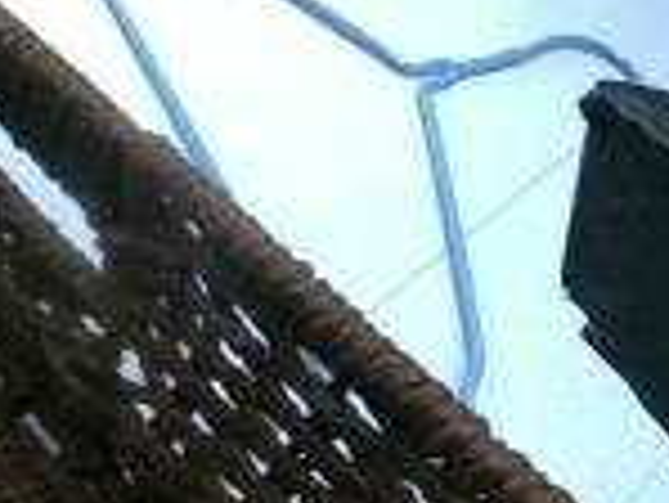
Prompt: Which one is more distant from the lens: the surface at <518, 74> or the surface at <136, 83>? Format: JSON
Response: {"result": "surface at <518, 74>"}

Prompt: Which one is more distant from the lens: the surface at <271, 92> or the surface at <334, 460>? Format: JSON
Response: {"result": "surface at <271, 92>"}

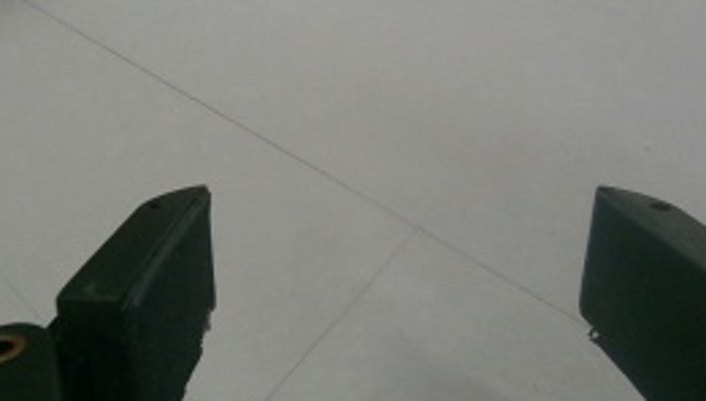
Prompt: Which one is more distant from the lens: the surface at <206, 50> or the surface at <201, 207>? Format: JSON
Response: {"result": "surface at <206, 50>"}

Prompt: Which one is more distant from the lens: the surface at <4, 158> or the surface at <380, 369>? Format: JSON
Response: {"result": "surface at <4, 158>"}

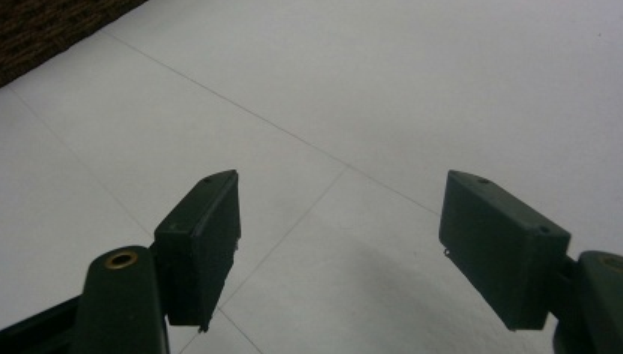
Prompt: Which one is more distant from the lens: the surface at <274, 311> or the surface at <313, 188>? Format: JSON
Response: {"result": "surface at <313, 188>"}

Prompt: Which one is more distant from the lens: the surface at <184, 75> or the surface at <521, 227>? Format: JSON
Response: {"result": "surface at <184, 75>"}

